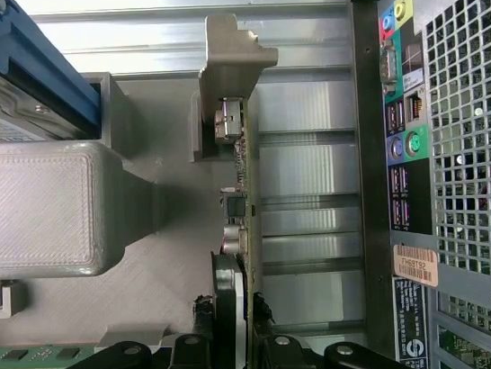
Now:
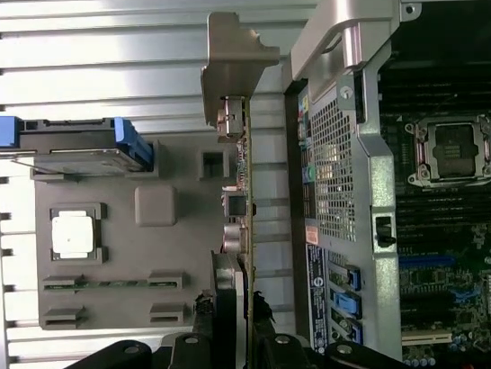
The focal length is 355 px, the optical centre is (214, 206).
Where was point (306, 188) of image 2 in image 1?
[398, 174]
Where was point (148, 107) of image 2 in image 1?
[103, 31]
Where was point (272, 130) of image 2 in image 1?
[325, 74]
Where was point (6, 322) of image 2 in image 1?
out of view
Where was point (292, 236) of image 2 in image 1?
[366, 262]
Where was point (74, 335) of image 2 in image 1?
out of view
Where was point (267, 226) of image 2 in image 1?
[314, 244]
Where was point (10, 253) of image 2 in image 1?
out of view
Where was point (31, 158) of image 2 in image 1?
out of view
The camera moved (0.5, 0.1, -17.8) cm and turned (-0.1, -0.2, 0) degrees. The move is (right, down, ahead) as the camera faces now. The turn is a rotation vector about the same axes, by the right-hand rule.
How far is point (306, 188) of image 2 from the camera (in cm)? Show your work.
Match in image 1: (398, 174)
Lens distortion: small
With the camera's turn undone = (398, 174) rotated by (0.1, 0.2, 0) degrees = (400, 173)
Disparity in x = 400 - 306 = 94 px
Pixels from centre = 400 - 214 = 186 px
Depth = (focal length * move right - pixels from centre * move ahead) / disparity = (355 * 0.5 - 186 * (-17.8)) / 94 = (177.5 - (-3310.8)) / 94 = 3488.3 / 94 = 37.1 cm
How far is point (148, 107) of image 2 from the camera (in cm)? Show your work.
Match in image 1: (103, 31)
Lens distortion: small
With the camera's turn undone = (103, 31) rotated by (0.1, 0.2, 0) degrees = (104, 30)
Disparity in y = 30 - 107 = -77 px
Pixels from centre = 30 - 206 = -176 px
Depth = (focal length * move down - pixels from centre * move ahead) / disparity = (355 * 0.1 - (-176) * (-17.8)) / (-77) = (35.5 - 3132.8) / (-77) = -3097.3 / (-77) = 40.2 cm
